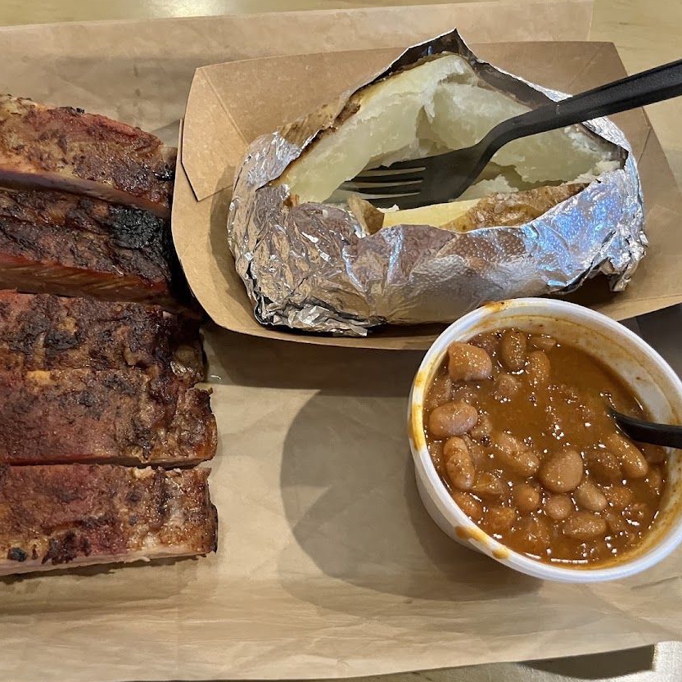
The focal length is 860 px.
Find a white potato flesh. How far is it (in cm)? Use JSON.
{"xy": [439, 128], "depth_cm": 31.9}
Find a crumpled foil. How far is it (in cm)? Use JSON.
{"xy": [422, 258], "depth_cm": 27.6}
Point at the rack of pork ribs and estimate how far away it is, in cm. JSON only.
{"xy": [15, 362], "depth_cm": 29.2}
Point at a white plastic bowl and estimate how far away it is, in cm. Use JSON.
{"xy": [639, 381], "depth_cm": 26.6}
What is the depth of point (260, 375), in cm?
32.6
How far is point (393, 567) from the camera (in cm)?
29.1
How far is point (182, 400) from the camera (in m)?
0.30
